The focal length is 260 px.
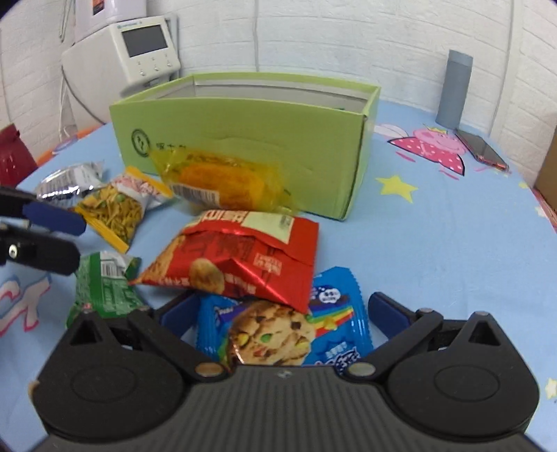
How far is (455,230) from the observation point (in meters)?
0.210

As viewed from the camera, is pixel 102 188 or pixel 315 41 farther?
pixel 315 41

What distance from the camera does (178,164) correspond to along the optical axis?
181 mm

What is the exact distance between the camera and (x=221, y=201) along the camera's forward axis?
0.587ft

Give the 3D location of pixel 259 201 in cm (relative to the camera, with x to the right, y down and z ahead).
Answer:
(-1.9, -2.0, 17.7)

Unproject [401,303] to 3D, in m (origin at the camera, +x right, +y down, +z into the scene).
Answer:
(0.075, 0.048, 0.156)

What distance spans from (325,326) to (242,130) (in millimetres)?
152

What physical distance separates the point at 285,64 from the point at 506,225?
25.82 inches

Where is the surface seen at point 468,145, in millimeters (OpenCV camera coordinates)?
(339, -160, 380)

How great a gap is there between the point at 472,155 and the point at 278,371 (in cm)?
47.7

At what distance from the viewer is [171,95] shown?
0.312 m

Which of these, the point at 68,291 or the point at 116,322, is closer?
the point at 116,322

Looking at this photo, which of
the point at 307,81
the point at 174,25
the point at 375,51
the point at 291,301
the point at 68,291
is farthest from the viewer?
the point at 174,25

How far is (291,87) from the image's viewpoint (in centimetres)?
30.3

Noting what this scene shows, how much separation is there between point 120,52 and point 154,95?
0.467m

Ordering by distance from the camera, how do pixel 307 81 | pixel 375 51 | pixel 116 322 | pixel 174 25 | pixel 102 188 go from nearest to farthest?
pixel 116 322, pixel 102 188, pixel 307 81, pixel 375 51, pixel 174 25

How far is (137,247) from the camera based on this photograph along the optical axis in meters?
0.187

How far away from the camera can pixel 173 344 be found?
0.065m

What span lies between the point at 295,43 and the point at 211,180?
0.615 meters

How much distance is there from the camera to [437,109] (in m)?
0.535

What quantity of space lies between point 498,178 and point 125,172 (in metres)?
0.505

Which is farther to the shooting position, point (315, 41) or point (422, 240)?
point (315, 41)

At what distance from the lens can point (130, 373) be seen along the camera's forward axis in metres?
0.047
